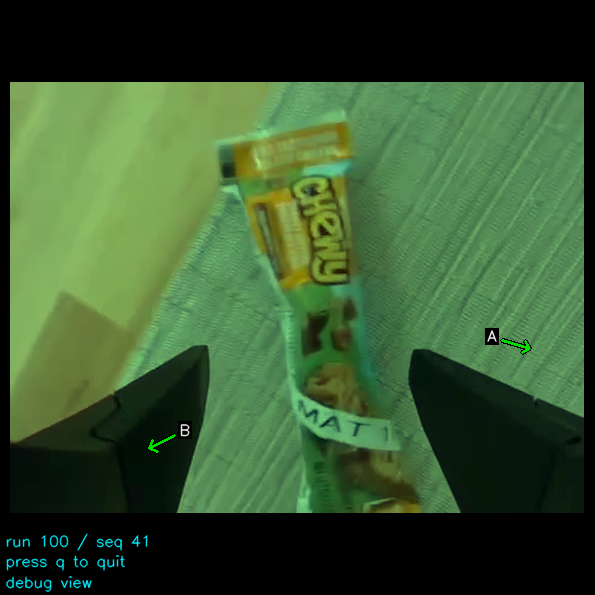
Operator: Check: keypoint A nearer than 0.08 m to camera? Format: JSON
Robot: {"result": false}
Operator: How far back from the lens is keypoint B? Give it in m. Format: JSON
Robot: {"result_m": 0.068}
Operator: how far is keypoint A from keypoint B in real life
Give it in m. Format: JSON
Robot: {"result_m": 0.131}
